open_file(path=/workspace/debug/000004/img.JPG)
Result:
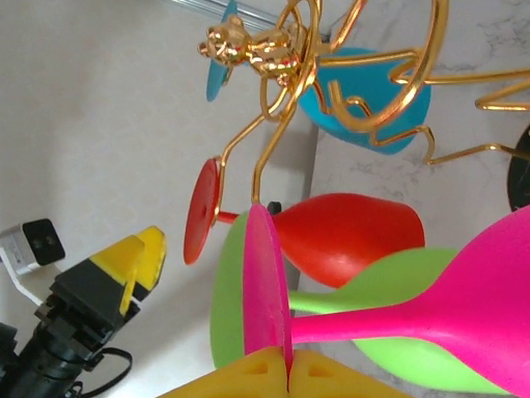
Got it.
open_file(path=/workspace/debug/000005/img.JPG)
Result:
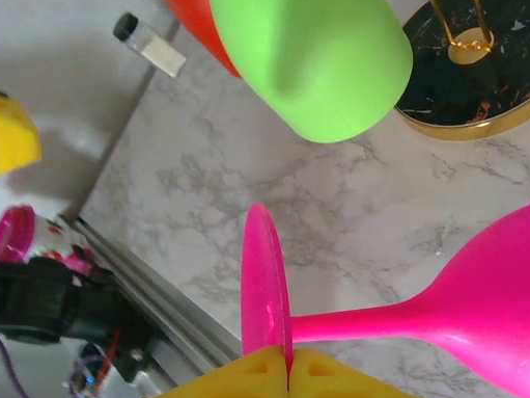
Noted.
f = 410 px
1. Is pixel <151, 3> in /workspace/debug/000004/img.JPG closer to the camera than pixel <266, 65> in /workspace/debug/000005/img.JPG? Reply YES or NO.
NO
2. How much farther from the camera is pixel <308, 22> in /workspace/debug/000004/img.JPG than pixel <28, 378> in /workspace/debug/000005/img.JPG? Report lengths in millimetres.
250
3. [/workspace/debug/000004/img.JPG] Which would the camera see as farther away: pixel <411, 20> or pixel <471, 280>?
pixel <411, 20>
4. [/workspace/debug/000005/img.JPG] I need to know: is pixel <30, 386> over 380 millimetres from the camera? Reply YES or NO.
YES
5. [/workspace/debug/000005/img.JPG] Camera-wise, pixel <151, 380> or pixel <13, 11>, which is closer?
pixel <151, 380>
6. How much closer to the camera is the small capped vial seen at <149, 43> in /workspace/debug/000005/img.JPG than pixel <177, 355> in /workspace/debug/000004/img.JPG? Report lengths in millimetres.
162
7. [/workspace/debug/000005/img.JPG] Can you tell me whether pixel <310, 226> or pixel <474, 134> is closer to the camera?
pixel <474, 134>
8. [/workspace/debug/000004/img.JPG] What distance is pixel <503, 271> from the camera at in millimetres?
120
